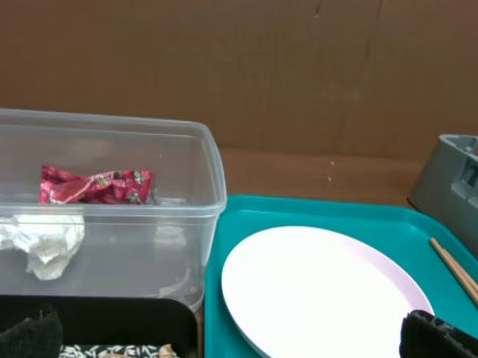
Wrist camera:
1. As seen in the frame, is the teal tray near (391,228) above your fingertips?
yes
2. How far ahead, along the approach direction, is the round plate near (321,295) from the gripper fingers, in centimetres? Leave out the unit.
18.6
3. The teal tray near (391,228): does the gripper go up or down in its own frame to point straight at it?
down
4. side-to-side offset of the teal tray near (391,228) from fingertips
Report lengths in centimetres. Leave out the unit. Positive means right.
20.5
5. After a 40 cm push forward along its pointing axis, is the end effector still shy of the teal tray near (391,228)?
no
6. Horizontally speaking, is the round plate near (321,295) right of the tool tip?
yes
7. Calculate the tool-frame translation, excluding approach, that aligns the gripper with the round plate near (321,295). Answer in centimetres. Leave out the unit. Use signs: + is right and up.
[8.3, -15.4]
